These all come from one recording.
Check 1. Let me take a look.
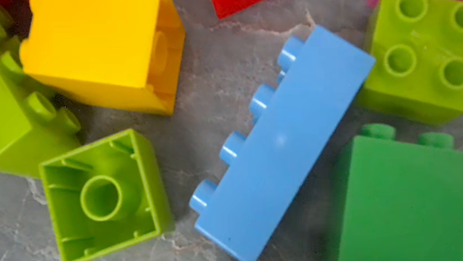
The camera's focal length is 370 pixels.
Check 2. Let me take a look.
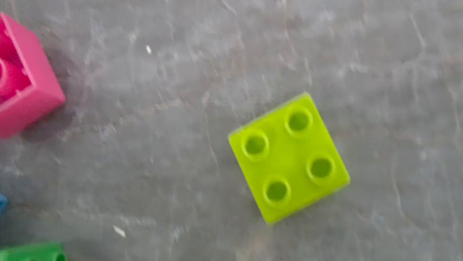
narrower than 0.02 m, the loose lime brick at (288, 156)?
no

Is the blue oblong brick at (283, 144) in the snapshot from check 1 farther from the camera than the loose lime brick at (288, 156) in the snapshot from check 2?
no

